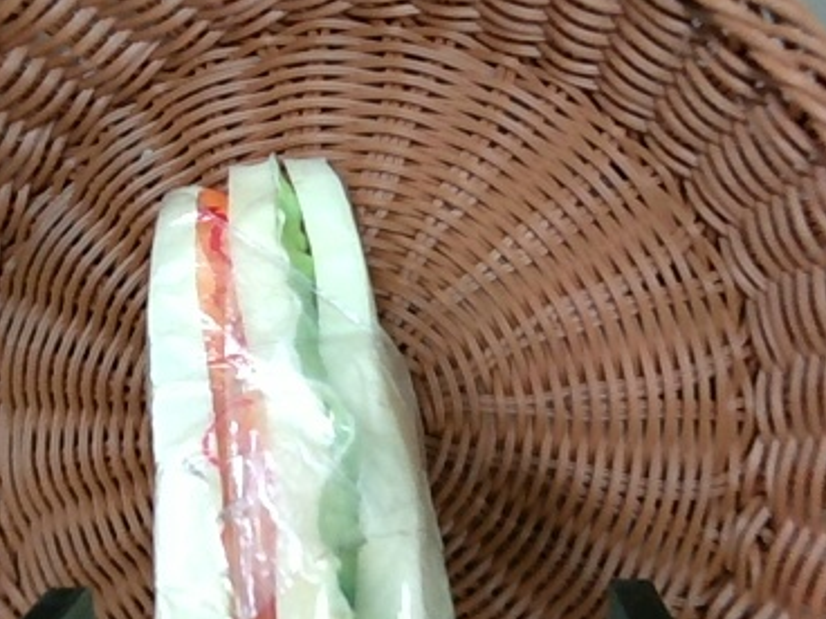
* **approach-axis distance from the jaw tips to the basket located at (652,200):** 8.1 centimeters
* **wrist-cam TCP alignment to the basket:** right: 7.7 centimeters, then up: 6.0 centimeters
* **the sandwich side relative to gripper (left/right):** left
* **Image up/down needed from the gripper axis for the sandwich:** up
